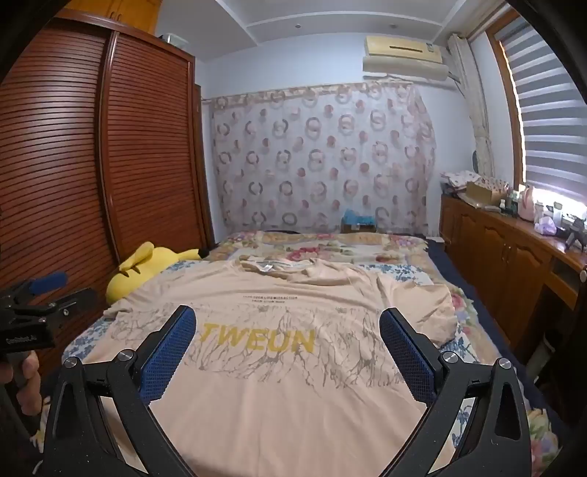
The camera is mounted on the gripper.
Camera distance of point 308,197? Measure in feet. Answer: 7.2 feet
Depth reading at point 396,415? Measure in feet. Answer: 0.6 feet
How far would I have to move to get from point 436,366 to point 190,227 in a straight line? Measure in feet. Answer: 4.7 feet
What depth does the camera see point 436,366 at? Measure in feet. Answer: 0.2 feet
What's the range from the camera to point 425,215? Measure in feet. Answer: 6.3 feet
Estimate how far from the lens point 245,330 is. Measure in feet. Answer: 1.2 feet
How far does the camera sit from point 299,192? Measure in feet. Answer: 7.2 feet
